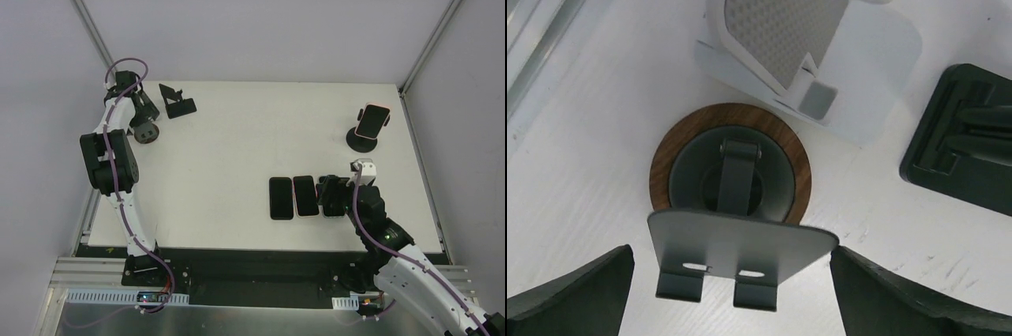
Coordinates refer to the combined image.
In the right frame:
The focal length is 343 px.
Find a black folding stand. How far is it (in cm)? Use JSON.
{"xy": [968, 131], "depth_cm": 17.4}
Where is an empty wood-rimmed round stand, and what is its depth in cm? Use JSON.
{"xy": [729, 186], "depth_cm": 17.4}
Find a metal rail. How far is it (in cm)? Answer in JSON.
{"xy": [507, 79], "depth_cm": 18.5}
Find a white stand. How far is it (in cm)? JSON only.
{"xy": [803, 52], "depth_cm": 11.6}
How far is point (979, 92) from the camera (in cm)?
17.4
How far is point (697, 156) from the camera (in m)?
0.187
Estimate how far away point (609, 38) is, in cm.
17.6
